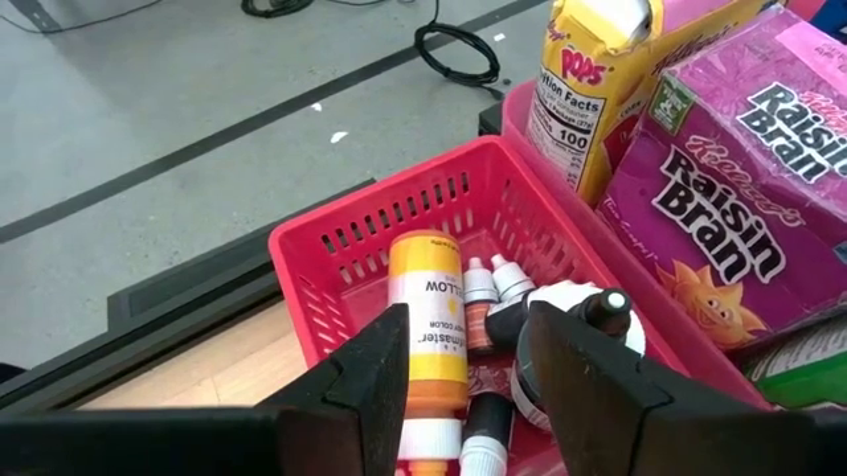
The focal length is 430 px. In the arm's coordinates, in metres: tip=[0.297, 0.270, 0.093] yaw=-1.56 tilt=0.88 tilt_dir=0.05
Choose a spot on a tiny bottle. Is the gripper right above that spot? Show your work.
Tiny bottle: at (481, 292)
Spot straight below the gripper: (462, 377)
Gap right in the picture ≈ 0.010 m
Gap up in the picture ≈ 0.040 m
Picture right, in the arm's axes = (cos(yaw), sin(yaw)) = (cos(-1.56), sin(-1.56)) = (0.011, -1.000)
Picture up, in the arm's axes = (-sin(yaw), cos(yaw)) = (1.000, 0.011)
Move = gap right · picture right + gap up · picture up = 0.010 · (0.011, -1.000) + 0.040 · (1.000, 0.011) = (0.040, -0.010) m
New position = tip + move = (0.297, 0.270) + (0.040, -0.010) = (0.337, 0.260) m
Distance to move = √(0.040² + (-0.010)²) = 0.041 m
Lined up (within 0.02 m)? 0.041 ≥ 0.02, so no
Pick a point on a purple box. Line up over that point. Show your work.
Purple box: at (721, 205)
Spot straight below the gripper: (462, 377)
Gap right in the picture ≈ 0.075 m
Gap up in the picture ≈ 0.032 m
Picture right, in the arm's axes = (cos(yaw), sin(yaw)) = (cos(-1.56), sin(-1.56)) = (0.011, -1.000)
Picture up, in the arm's axes = (-sin(yaw), cos(yaw)) = (1.000, 0.011)
Move = gap right · picture right + gap up · picture up = 0.075 · (0.011, -1.000) + 0.032 · (1.000, 0.011) = (0.033, -0.075) m
New position = tip + move = (0.297, 0.270) + (0.033, -0.075) = (0.330, 0.195) m
Distance to move = √(0.033² + (-0.075)²) = 0.082 m
Lined up before moving (within 0.02 m)? 0.082 ≥ 0.02, so no
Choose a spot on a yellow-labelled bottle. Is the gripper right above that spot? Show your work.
Yellow-labelled bottle: at (425, 258)
Spot straight below the gripper: (462, 377)
Gap right in the picture ≈ -0.013 m
Gap up in the picture ≈ 0.049 m
Picture right, in the arm's axes = (cos(yaw), sin(yaw)) = (cos(-1.56), sin(-1.56)) = (0.011, -1.000)
Picture up, in the arm's axes = (-sin(yaw), cos(yaw)) = (1.000, 0.011)
Move = gap right · picture right + gap up · picture up = -0.013 · (0.011, -1.000) + 0.049 · (1.000, 0.011) = (0.049, 0.014) m
New position = tip + move = (0.297, 0.270) + (0.049, 0.014) = (0.346, 0.284) m
Distance to move = √(0.049² + 0.014²) = 0.051 m
Lined up (within 0.02 m)? 0.051 ≥ 0.02, so no
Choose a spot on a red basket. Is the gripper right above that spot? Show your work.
Red basket: at (471, 193)
Spot straight below the gripper: (462, 377)
Gap right in the picture ≈ 0.008 m
Gap up in the picture ≈ 0.086 m
Picture right, in the arm's axes = (cos(yaw), sin(yaw)) = (cos(-1.56), sin(-1.56)) = (0.011, -1.000)
Picture up, in the arm's axes = (-sin(yaw), cos(yaw)) = (1.000, 0.011)
Move = gap right · picture right + gap up · picture up = 0.008 · (0.011, -1.000) + 0.086 · (1.000, 0.011) = (0.086, -0.007) m
New position = tip + move = (0.297, 0.270) + (0.086, -0.007) = (0.383, 0.263) m
Distance to move = √(0.086² + (-0.007)²) = 0.086 m
Lined up (within 0.02 m)? 0.086 ≥ 0.02, so no
